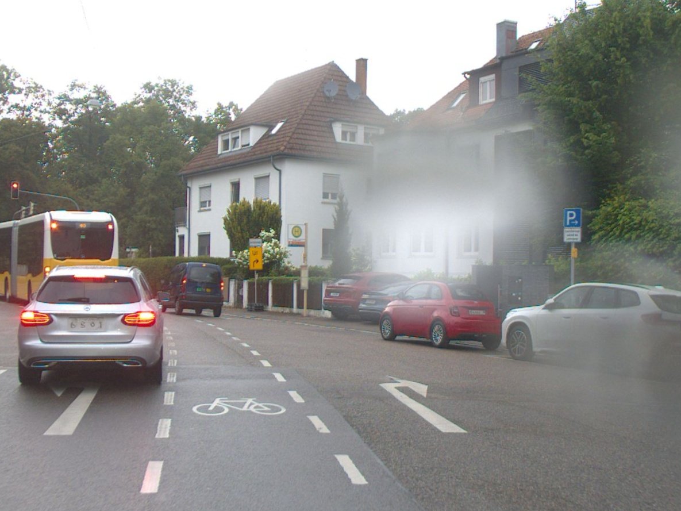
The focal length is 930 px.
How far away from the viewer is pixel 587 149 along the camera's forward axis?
952 inches

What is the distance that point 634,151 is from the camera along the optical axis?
79.9ft

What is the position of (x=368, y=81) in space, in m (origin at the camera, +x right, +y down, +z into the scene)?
(1.66, -9.94, 55.63)

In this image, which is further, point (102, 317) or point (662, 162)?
point (662, 162)

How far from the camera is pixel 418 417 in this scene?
9081mm

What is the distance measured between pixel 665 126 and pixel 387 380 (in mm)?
14778

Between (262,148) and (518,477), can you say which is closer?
(518,477)

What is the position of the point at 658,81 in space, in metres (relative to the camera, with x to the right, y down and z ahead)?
(8.22, -4.27, 24.05)

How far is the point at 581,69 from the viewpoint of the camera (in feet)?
82.0

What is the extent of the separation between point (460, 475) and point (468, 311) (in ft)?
49.1

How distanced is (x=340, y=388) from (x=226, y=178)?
45.2 m

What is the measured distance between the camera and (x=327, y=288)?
33.2 m

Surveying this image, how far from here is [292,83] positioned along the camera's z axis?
56914mm

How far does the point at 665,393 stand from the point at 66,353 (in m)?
7.57

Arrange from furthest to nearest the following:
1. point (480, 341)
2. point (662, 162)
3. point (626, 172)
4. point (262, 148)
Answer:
point (262, 148) → point (626, 172) → point (662, 162) → point (480, 341)

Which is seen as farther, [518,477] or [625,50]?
[625,50]

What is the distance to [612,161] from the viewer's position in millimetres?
23845

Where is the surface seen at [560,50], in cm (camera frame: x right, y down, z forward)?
(594, -528, 2519)

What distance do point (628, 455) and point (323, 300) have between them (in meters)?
27.7

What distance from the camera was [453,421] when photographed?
894 cm

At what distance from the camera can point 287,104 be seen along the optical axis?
179 feet

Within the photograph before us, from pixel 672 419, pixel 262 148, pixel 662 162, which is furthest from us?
pixel 262 148

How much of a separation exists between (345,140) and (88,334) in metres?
41.8
